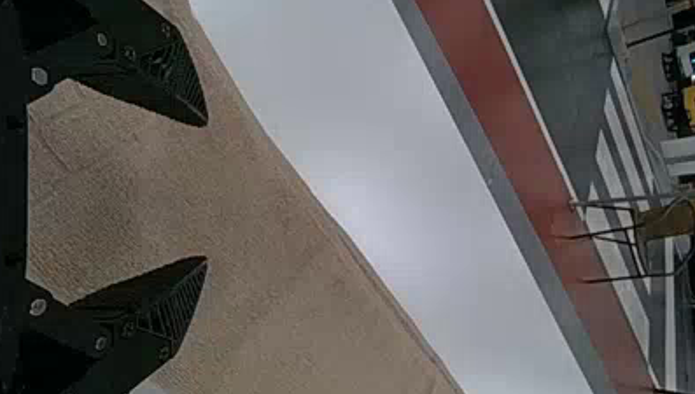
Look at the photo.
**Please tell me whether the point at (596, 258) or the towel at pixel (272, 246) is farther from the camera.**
The point at (596, 258) is more distant.

